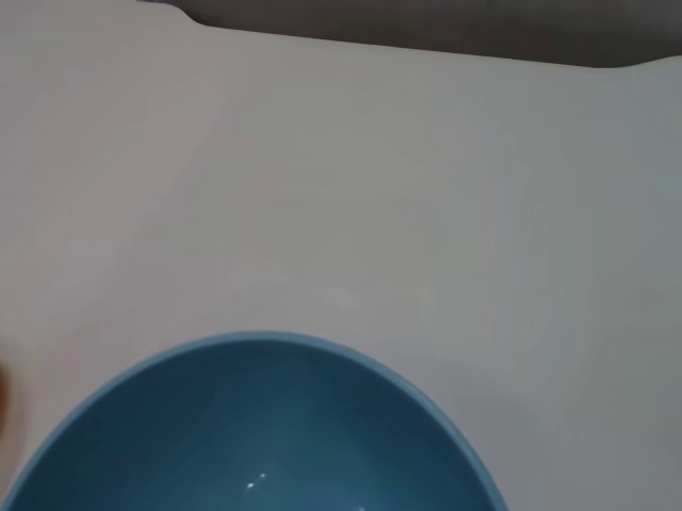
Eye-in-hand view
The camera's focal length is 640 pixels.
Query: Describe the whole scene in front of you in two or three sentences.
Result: A blue bowl with a lighter rim sits on a pale, mostly bare surface, partly cut off by the bottom of the view. A blurry orange-brown shape just enters at the left edge. Along the top, beyond the edge of the pale surface, there is a dark greyish area.
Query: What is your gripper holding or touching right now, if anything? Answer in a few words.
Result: Nothing that I can see.
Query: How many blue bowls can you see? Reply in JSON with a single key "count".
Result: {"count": 1}
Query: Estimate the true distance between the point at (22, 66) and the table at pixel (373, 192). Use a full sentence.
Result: The estimated distance from the table at pixel (373, 192) to the point at (22, 66) is 12.4 inches.
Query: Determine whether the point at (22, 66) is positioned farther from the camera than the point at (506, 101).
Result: Yes.
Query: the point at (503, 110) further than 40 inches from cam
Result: No.
